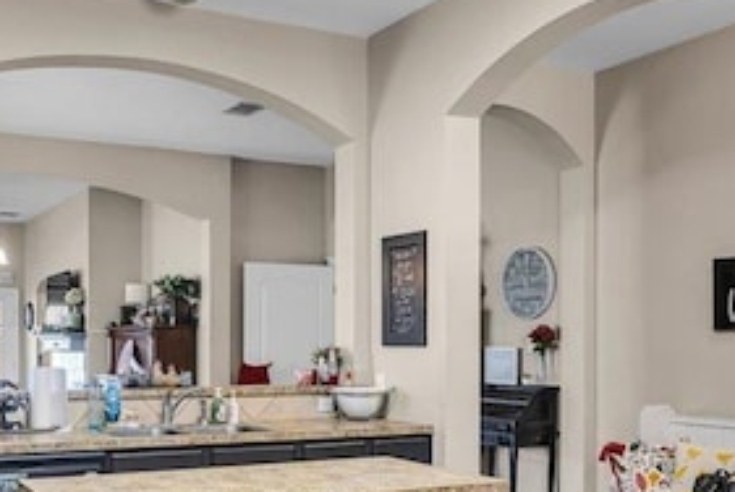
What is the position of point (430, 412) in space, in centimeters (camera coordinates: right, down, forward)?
(32, 86, 480)

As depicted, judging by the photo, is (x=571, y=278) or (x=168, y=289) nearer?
(x=571, y=278)

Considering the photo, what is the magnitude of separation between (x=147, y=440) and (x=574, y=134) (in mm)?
3459

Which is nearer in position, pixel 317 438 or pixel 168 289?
pixel 317 438

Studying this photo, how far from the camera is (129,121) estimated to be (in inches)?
279

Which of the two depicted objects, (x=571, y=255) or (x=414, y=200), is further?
(x=571, y=255)

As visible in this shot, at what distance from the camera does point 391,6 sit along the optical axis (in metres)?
5.04

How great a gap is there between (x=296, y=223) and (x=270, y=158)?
0.68m

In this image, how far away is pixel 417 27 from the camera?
5.10 meters

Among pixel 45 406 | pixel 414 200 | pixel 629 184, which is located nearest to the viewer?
pixel 45 406

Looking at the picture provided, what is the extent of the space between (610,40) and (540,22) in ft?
4.67

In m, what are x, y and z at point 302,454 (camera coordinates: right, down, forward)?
(-0.32, 1.00, 4.38)

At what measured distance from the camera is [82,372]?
9190 mm

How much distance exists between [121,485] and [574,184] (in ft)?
14.3

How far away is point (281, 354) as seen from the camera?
27.6 ft

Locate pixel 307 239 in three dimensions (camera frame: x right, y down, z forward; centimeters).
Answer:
(-58, -5, 885)

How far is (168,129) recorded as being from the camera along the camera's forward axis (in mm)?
7339

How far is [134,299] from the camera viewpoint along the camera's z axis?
9.23m

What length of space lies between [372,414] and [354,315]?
62cm

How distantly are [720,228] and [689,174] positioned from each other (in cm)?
41

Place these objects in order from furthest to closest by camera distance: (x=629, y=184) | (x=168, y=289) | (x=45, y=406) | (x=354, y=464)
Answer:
(x=168, y=289) → (x=629, y=184) → (x=45, y=406) → (x=354, y=464)

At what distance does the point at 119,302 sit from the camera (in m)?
9.32

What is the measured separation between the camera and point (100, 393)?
14.7ft
